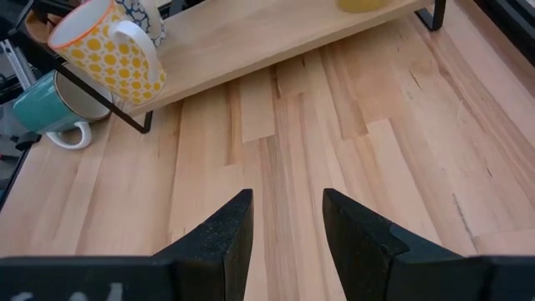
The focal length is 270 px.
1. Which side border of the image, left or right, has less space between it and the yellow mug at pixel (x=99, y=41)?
Left
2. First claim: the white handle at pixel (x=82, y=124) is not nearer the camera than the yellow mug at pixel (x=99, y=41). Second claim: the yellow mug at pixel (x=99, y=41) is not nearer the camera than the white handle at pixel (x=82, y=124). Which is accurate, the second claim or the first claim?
The first claim
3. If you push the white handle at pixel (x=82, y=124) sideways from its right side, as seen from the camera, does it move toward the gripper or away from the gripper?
Away from the gripper
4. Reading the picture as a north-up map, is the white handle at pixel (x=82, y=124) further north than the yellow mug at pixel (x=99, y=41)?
No
